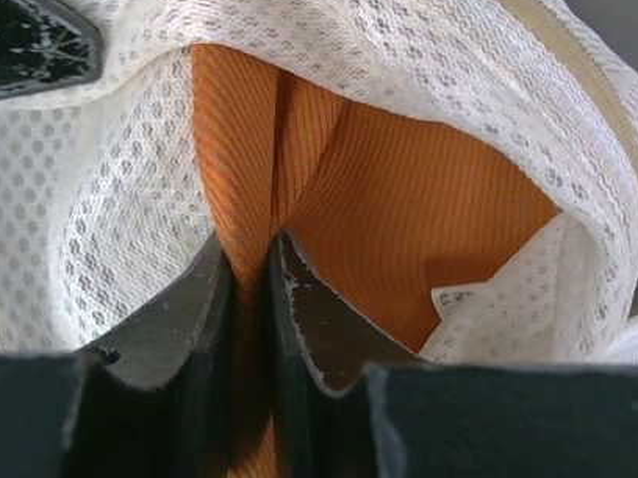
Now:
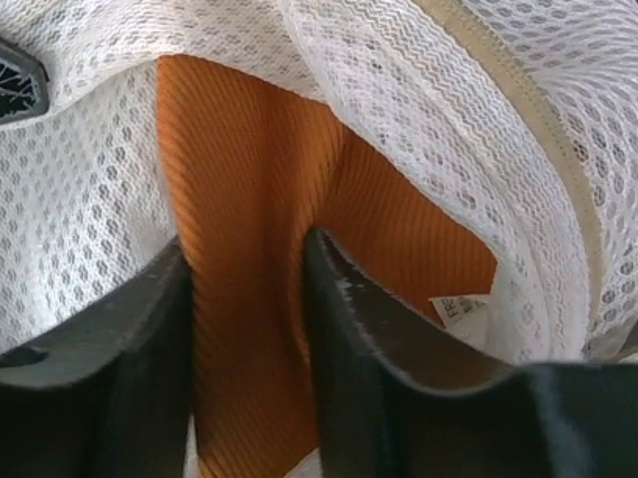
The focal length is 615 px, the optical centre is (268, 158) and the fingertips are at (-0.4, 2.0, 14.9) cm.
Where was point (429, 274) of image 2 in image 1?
[432, 265]
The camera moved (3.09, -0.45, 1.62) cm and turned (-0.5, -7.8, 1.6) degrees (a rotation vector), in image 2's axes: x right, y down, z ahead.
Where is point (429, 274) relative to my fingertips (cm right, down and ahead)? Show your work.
Match in image 1: (432, 265)
Lens distortion: small
Without the rotation = (432, 265) rotated by (0.5, 7.8, -1.6) degrees = (528, 258)
Disparity in x = 528 - 429 = 99 px
Pixels from centre = 528 - 268 = 260 px
Depth = (focal length × move right - pixels from centre × move ahead) / disparity = (615 × 3.09 - 260 × 1.62) / 99 = (1900.35 - 421.2) / 99 = 1479.15 / 99 = 14.9 cm
Right of the camera = (x - centre x) × depth / focal length = (429 - 268) × 14.9 / 615 = 3.9 cm
Down from the camera = (y - centre y) × depth / focal length = (274 - 158) × 14.9 / 615 = 2.8 cm
Offset = (right, down, depth) - fingertips = (3.9, 2.8, 14.9) - (-0.4, 2.0, 14.9) = (4.3, 0.8, 0.0) cm
Between the fingers? maybe
